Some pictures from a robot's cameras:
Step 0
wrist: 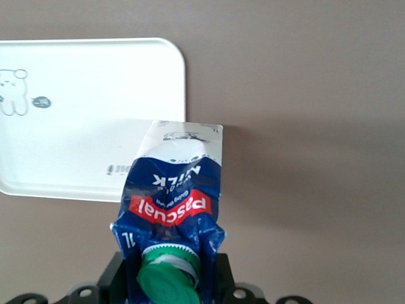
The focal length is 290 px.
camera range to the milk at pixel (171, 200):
15.6 centimeters
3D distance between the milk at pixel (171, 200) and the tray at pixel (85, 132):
29.1 centimeters
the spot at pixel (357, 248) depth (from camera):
41.3 centimeters
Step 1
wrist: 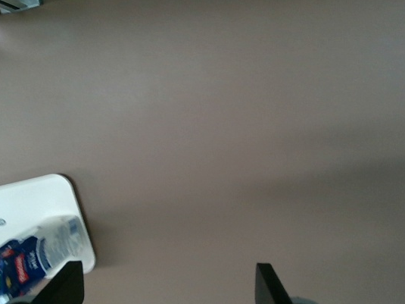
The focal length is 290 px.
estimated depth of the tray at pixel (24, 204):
60.1 centimeters
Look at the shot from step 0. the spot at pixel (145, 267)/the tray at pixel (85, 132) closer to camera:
the spot at pixel (145, 267)
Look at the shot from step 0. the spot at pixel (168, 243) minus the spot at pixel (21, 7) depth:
-23.0 centimeters
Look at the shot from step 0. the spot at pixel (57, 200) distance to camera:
44.2 centimeters
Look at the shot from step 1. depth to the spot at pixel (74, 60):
53.8 centimeters
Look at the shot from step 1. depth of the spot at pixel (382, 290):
54.2 centimeters
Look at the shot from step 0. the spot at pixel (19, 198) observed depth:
44.8 centimeters
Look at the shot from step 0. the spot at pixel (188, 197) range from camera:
15.3 centimeters
